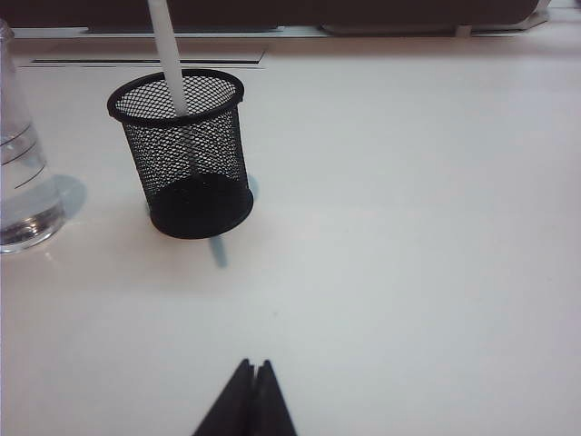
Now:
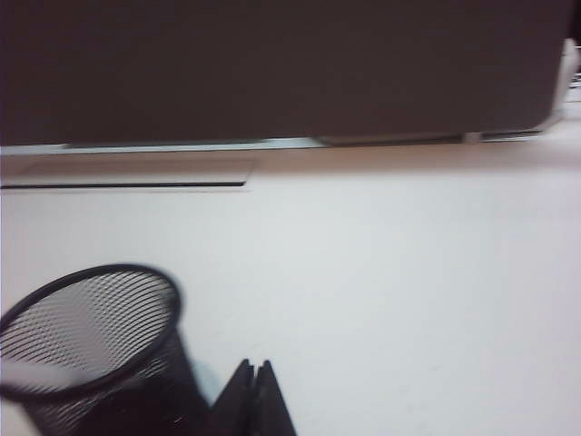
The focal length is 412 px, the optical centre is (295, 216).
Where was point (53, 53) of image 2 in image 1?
out of view
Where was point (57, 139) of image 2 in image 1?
[79, 22]
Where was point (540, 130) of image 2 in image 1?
[525, 28]
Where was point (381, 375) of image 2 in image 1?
[371, 175]
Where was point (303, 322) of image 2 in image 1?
[313, 148]
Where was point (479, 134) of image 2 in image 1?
[469, 29]
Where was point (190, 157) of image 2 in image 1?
[204, 42]
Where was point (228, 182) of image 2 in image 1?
[242, 61]
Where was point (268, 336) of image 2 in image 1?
[286, 155]
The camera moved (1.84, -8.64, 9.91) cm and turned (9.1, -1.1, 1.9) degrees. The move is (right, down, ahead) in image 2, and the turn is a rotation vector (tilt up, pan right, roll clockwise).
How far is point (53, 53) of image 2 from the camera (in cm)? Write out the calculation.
Same point in image 1: out of view, so can't triangulate
Estimated depth ≈ 62.0 cm
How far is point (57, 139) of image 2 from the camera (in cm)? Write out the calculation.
Same point in image 1: (79, 22)
Lens distortion: small
With the camera's turn undone = (79, 22) rotated by (-9.1, 1.1, -1.9) degrees = (96, 105)
Shift in x = 96 − 57 = 39 px
Pixels from centre = 96 − 295 = -199 px
Depth = (focal length × move right − pixels from centre × move ahead) ÷ shift = (412 × 1.84 − (-199) × 9.91) ÷ 39 = (758.08 − (-1972.09)) ÷ 39 = 2730.17 ÷ 39 = 70.0 cm
